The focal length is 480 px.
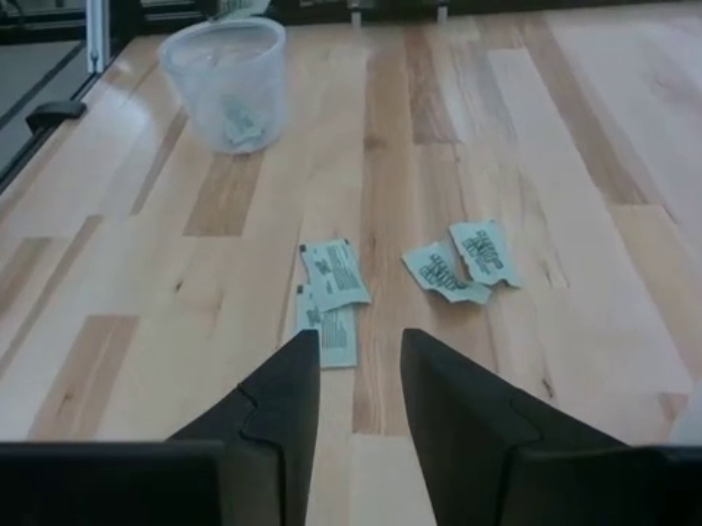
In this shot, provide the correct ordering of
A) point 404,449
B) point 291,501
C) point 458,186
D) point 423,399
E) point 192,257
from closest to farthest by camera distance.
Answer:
point 291,501 → point 423,399 → point 404,449 → point 192,257 → point 458,186

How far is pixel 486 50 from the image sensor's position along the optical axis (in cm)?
53.8

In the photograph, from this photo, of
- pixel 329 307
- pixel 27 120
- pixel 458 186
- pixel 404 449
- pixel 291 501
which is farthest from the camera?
pixel 27 120

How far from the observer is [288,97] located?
491mm

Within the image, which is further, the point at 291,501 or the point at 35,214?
the point at 35,214

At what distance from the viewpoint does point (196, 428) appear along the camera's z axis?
0.200 feet

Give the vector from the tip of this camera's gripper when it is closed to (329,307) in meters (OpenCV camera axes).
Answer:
(-0.016, 0.008, 0.185)

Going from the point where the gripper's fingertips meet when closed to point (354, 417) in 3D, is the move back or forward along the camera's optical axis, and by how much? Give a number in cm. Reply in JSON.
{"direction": "forward", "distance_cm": 13.7}

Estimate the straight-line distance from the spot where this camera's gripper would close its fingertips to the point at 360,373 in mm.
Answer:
161

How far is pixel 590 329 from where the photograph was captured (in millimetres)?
280

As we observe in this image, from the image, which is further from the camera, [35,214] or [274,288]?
[35,214]

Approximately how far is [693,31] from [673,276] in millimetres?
392

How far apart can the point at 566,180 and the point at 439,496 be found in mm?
343

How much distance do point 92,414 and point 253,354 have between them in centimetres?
9.4

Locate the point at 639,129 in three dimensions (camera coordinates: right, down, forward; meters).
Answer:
(0.243, -0.113, 0.417)

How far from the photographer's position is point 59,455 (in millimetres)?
34

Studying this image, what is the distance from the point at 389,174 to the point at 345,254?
0.323ft

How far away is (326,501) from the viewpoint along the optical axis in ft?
0.716

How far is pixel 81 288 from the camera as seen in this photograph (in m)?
0.316

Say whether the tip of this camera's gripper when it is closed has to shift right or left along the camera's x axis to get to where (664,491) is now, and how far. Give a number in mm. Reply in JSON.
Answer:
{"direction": "right", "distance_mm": 22}

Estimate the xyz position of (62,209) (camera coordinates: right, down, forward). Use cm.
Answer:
(-24.2, -4.5, 37.8)

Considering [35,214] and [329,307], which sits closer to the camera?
[329,307]

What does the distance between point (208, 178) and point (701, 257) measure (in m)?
0.359

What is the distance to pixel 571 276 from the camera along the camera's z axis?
30.8cm

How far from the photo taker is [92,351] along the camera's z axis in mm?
280

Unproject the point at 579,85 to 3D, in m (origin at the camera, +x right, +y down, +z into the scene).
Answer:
(0.220, -0.172, 0.475)

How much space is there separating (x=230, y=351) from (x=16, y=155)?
13.44 inches
